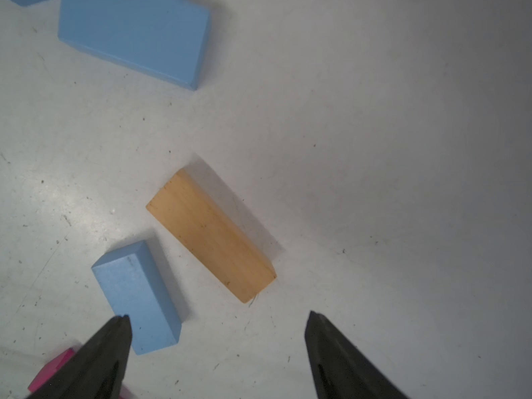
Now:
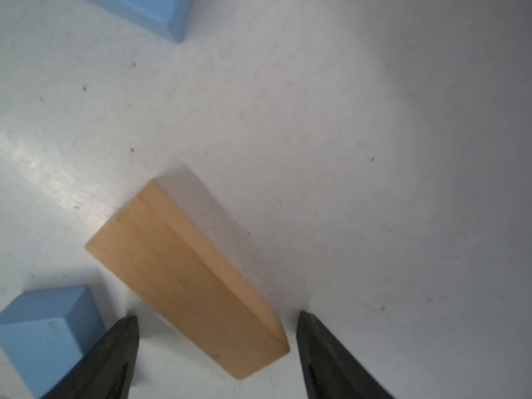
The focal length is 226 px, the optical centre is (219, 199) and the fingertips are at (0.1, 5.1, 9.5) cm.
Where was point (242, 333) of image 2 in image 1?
[242, 261]
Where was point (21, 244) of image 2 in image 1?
[101, 217]
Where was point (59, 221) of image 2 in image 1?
[125, 200]
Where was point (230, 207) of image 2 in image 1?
[230, 182]
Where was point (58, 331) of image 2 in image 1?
[132, 263]
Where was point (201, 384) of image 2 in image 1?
[224, 316]
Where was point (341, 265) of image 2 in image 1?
[307, 219]
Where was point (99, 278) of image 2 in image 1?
[154, 235]
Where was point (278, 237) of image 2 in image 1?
[262, 201]
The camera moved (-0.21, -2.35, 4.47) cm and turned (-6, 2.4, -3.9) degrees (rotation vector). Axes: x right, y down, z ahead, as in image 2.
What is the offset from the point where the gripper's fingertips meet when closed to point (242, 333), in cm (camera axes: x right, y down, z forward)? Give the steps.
Same point in image 1: (242, 261)
Lens distortion: small
Without the rotation = (242, 261) rotated by (6, -2.4, 3.9) degrees = (229, 237)
Shift in y = 237 - 333 = -96 px
Pixels from centre = 237 - 199 = 38 px
Depth = (focal length * move down - pixels from centre * move ahead) / shift = (226 * (-2.35) - 38 * 4.47) / (-96) = (-531.1 - 169.86) / (-96) = -700.96 / (-96) = 7.3 cm
Right of the camera ≈ 0.7 cm
Down from the camera ≈ 4.0 cm
Offset = (right, down, depth) - fingertips = (0.7, 4.0, 7.3) - (0.1, 5.1, 9.5) = (0.6, -1.1, -2.2) cm
Between the fingers? no
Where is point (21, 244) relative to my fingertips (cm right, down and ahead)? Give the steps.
Same point in image 1: (101, 217)
Lens distortion: small
Without the rotation = (101, 217) rotated by (6, -2.4, 3.9) degrees = (89, 185)
Shift in x = 89 - 21 = 68 px
Pixels from centre = 89 - 219 = -130 px
Depth = (focal length * move right - pixels from centre * move ahead) / shift = (226 * (-0.21) - (-130) * 4.47) / 68 = (-47.46 - (-581.1)) / 68 = 533.64 / 68 = 7.8 cm
Right of the camera = (x - centre x) * depth / focal length = (21 - 219) * 7.8 / 226 = -6.8 cm
Down from the camera = (y - centre y) * depth / focal length = (244 - 199) * 7.8 / 226 = 1.6 cm
Offset = (right, down, depth) - fingertips = (-6.8, 1.6, 7.8) - (0.1, 5.1, 9.5) = (-6.9, -3.5, -1.7) cm
Between the fingers? no
